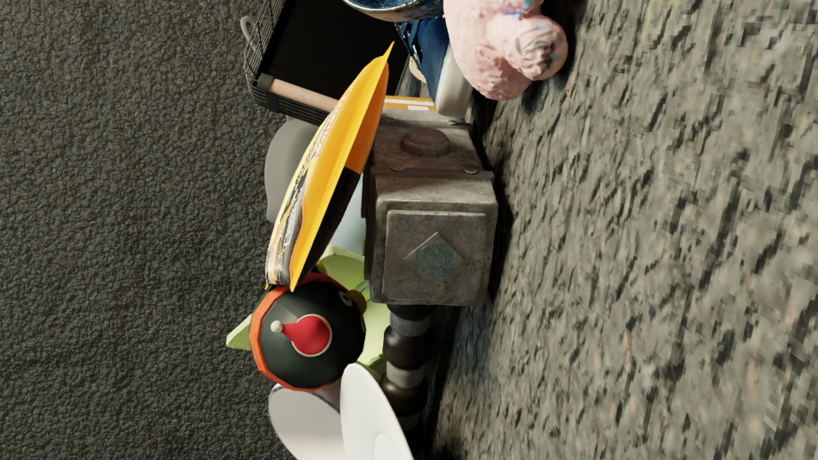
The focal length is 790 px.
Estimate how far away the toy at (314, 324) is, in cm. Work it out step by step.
Opposite edges: (313, 270), (313, 392)
True size ≈ 9.9 cm
Size in pixels = 392 − 270 = 122 px
Distance = focal length × true size / size in pixels = 790 × 9.9 / 122 = 64.1 cm
